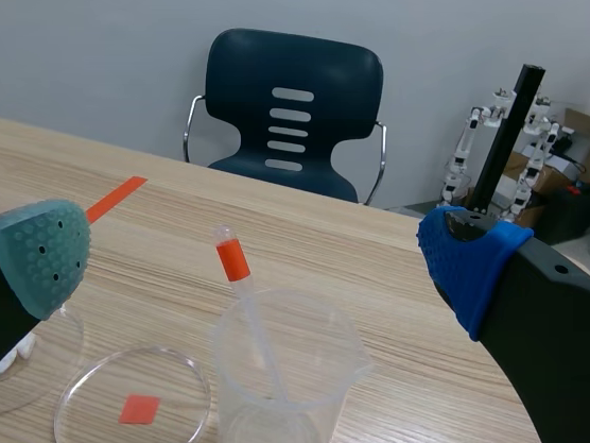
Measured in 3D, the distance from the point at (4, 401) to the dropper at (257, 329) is 177 mm.
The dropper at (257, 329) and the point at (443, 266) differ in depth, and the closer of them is the point at (443, 266).
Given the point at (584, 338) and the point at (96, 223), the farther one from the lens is the point at (96, 223).
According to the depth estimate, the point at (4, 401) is 261 mm from the camera.
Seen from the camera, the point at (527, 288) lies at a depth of 78 mm.
